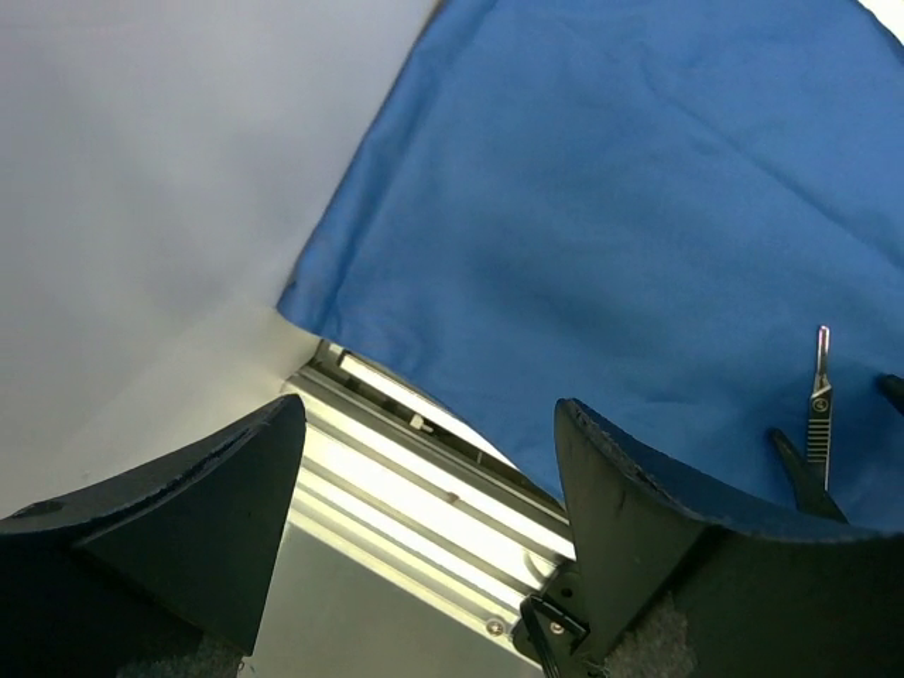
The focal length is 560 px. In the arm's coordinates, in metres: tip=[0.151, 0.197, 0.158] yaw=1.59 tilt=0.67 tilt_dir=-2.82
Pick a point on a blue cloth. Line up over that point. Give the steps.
Blue cloth: pixel (616, 204)
Spot straight below the gripper: (506, 314)
Gap right in the image ≈ 0.049 m
Gap up in the image ≈ 0.055 m
Image right, in the arm's axes = (cos(yaw), sin(yaw)) = (cos(1.59), sin(1.59)) = (-0.019, 1.000)
Image up, in the arm's axes = (-sin(yaw), cos(yaw)) = (-1.000, -0.019)
Move = gap right × image right + gap up × image up = 0.049 × (-0.019, 1.000) + 0.055 × (-1.000, -0.019) = (-0.056, 0.048) m
Target = tip + move = (0.151, 0.197) + (-0.056, 0.048) = (0.095, 0.245) m
Length of the move = √((-0.056)² + 0.048²) = 0.074 m
Lined up before moving (within 0.02 m)? 0.074 ≥ 0.02, so no
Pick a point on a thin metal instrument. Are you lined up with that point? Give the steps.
Thin metal instrument: pixel (821, 399)
Spot straight below the gripper: (506, 314)
Gap right in the image ≈ 0.149 m
Gap up in the image ≈ -0.032 m
Image right, in the arm's axes = (cos(yaw), sin(yaw)) = (cos(1.59), sin(1.59)) = (-0.019, 1.000)
Image up, in the arm's axes = (-sin(yaw), cos(yaw)) = (-1.000, -0.019)
Move = gap right × image right + gap up × image up = 0.149 × (-0.019, 1.000) + (-0.032) × (-1.000, -0.019) = (0.029, 0.150) m
Target = tip + move = (0.151, 0.197) + (0.029, 0.150) = (0.180, 0.347) m
Length of the move = √(0.029² + 0.150²) = 0.153 m
Lined up (within 0.02 m)? 0.153 ≥ 0.02, so no
